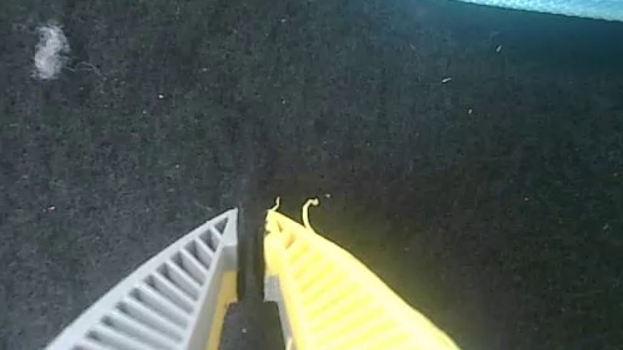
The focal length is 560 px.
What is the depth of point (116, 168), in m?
0.174
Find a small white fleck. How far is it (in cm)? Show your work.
Position in the image: (47, 49)
Opposite edges: (48, 80), (55, 24)
Apparent span = sqrt((55 - 48)^2 + (80 - 24)^2) = 56 px
Actual span ≈ 1.9 cm
Distance from the camera = focal length * actual span / apparent span = 560 * 1.9 / 56 = 19.0 cm
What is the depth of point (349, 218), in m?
0.160
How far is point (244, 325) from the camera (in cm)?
16.1
